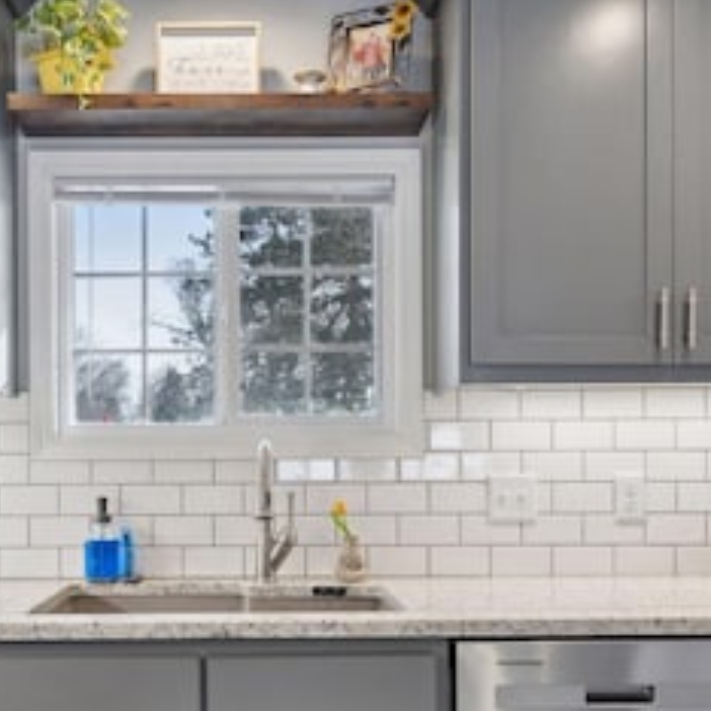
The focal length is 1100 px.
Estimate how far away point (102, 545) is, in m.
2.648
